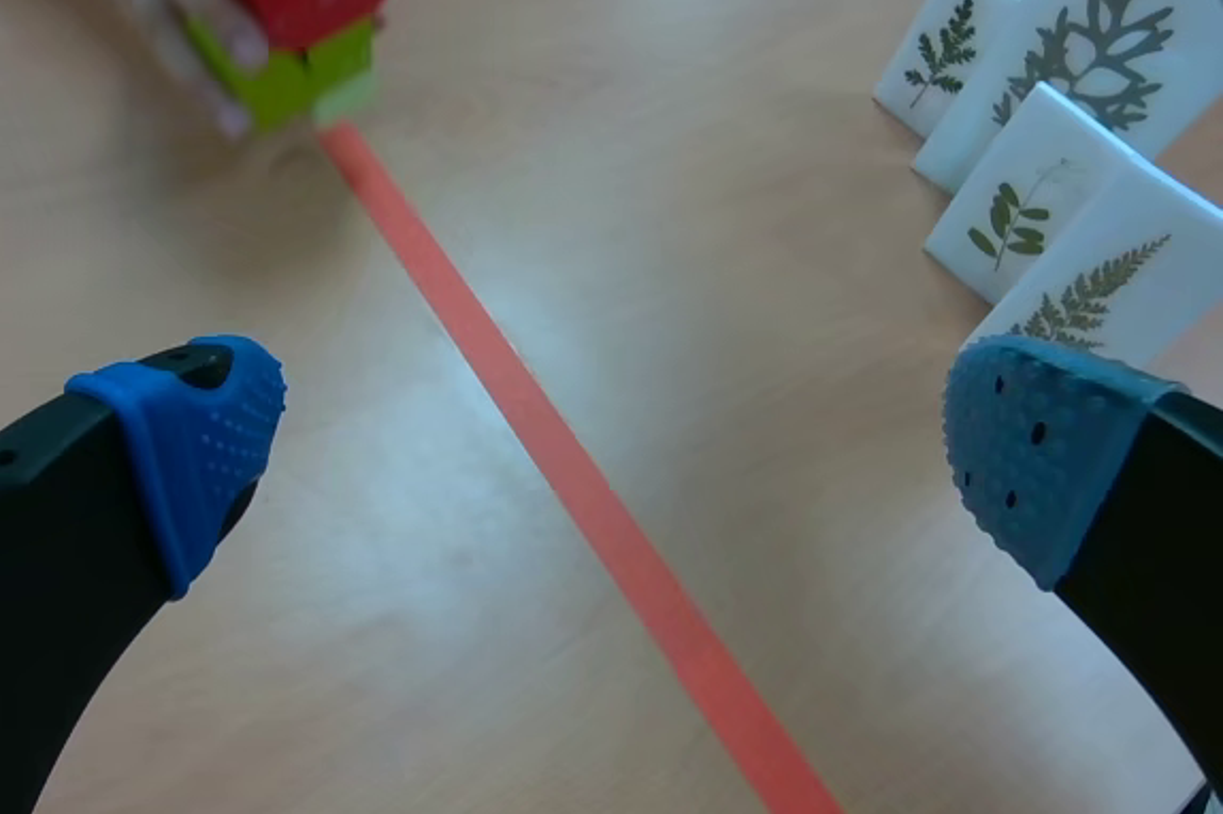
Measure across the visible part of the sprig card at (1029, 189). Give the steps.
Real size ≈ 9.4 cm
Edge pixels: (957, 278), (1089, 116)
Apparent size = sqrt((1089 - 957)^2 + (278 - 116)^2) = 209 px
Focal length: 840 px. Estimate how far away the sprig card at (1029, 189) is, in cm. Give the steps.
Depth = focal length * real size / apparent size = 840 * 9.4 / 209 = 37.8 cm
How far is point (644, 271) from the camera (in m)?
0.380
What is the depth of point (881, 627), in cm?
29.4
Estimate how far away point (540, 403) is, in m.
0.328
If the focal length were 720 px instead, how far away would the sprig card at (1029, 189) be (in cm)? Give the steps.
Depth = focal length * real size / apparent size = 720 * 9.4 / 209 = 32.4 cm
